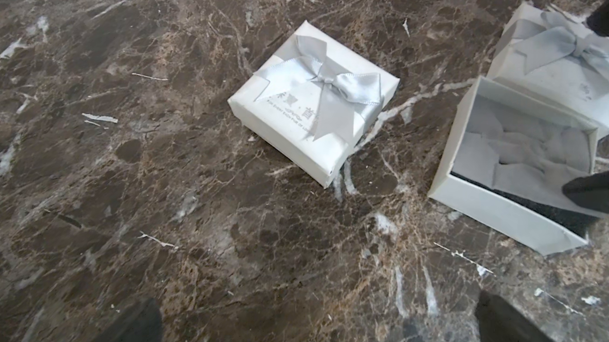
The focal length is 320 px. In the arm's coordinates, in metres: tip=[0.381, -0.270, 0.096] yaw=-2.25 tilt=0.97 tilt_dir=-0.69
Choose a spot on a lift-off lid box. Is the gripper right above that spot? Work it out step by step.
Lift-off lid box: at (511, 167)
Where the gripper would land: (315, 315)
Gap right in the image ≈ 0.101 m
Gap up in the image ≈ 0.064 m
Image right, in the arm's axes = (cos(yaw), sin(yaw)) = (cos(-2.25), sin(-2.25)) = (-0.628, -0.778)
Image up, in the arm's axes = (-sin(yaw), cos(yaw)) = (0.778, -0.628)
Move = gap right × image right + gap up × image up = 0.101 × (-0.628, -0.778) + 0.064 × (0.778, -0.628) = (-0.014, -0.119) m
Target = tip + move = (0.381, -0.270) + (-0.014, -0.119) = (0.367, -0.389) m
Length of the move = √((-0.014)² + (-0.119)²) = 0.120 m
Lined up (within 0.02 m)? 0.120 ≥ 0.02, so no
